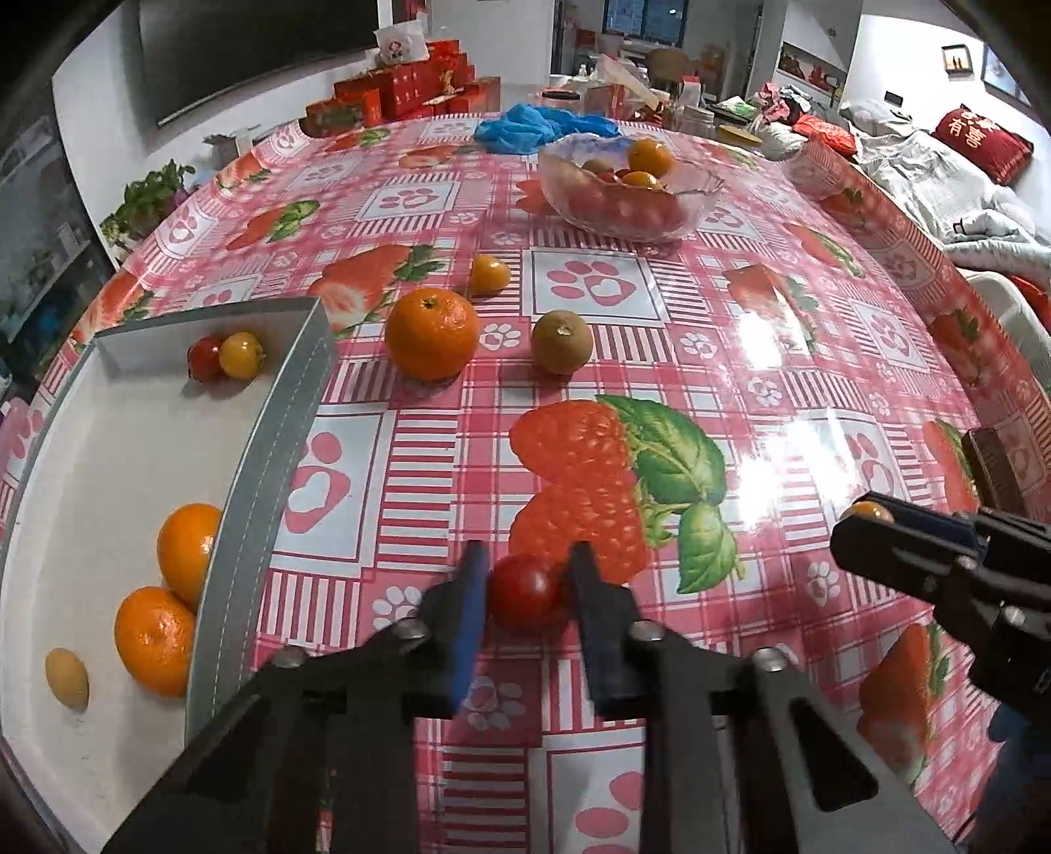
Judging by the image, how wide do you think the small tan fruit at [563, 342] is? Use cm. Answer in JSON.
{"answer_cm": 2.5}

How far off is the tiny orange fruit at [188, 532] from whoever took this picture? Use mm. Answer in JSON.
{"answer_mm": 94}

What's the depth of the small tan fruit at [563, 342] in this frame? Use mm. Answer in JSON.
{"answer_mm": 155}

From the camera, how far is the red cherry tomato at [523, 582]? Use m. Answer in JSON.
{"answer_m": 0.109}

